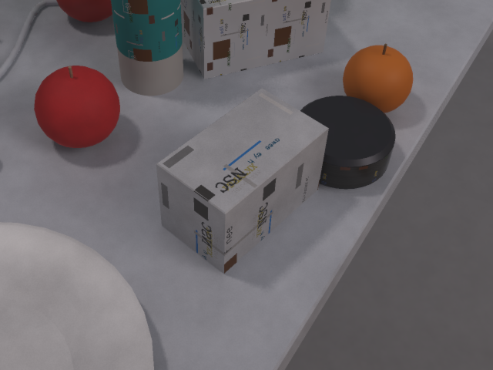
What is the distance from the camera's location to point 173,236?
52.5cm

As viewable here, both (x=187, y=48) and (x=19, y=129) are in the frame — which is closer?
(x=19, y=129)

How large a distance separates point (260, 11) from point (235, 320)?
29.0 centimetres

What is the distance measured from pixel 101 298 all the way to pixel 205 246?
0.08 metres

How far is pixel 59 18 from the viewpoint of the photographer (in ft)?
2.32

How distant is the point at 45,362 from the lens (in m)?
0.45

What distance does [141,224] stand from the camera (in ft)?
1.75

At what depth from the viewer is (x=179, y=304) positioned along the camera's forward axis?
0.48 meters

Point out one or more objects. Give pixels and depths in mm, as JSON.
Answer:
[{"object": "box", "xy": [240, 177], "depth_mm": 472}]

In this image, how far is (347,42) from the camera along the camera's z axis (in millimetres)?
699

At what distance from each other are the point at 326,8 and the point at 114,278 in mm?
336

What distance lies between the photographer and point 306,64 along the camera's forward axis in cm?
67.2

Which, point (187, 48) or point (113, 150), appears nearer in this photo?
point (113, 150)

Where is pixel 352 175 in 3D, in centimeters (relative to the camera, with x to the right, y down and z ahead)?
(8.5, -0.8, 54.7)

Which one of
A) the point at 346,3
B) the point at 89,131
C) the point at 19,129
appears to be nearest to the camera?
the point at 89,131

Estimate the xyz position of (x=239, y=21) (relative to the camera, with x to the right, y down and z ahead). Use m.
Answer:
(-0.007, -0.148, 0.616)

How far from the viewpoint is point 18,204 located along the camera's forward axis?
0.54 m

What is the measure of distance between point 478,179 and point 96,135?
139.6 centimetres
